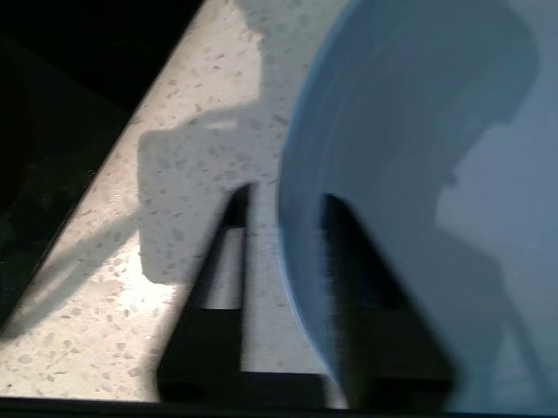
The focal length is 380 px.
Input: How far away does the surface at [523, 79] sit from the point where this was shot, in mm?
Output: roughly 165 mm
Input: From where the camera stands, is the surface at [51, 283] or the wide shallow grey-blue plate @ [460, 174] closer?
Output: the surface at [51, 283]
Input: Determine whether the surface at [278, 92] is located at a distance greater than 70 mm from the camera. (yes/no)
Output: yes
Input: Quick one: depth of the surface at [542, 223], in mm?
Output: roughly 174 mm
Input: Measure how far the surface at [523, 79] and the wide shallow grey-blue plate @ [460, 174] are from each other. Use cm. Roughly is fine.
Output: roughly 4 cm
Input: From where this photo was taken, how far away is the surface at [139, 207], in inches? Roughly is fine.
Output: roughly 5 in
